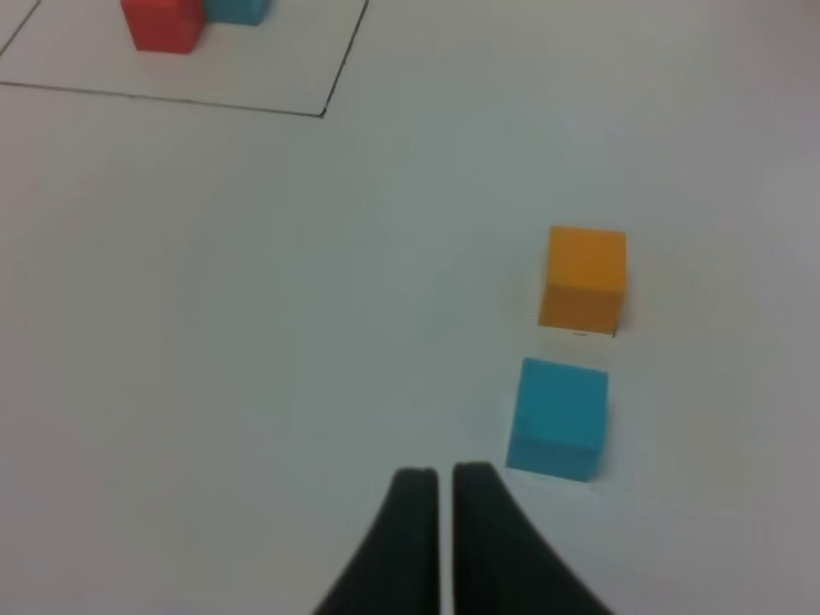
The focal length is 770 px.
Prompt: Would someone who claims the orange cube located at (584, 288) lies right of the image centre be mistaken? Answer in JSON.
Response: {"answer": "no"}

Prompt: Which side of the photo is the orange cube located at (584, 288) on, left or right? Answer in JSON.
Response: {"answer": "right"}

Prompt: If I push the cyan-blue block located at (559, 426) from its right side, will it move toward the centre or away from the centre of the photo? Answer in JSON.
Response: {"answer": "toward the centre"}

